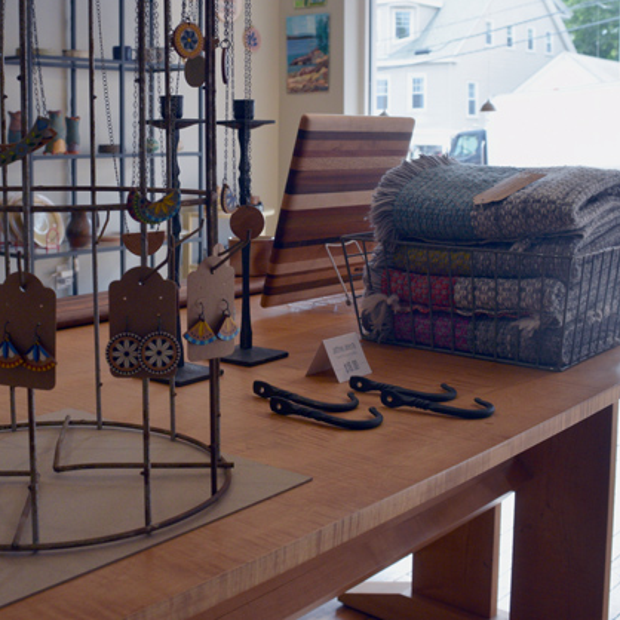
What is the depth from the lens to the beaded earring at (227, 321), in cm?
80.5
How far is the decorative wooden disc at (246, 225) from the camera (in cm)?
88.0
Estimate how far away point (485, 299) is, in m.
1.312
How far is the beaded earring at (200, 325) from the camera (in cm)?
78.1
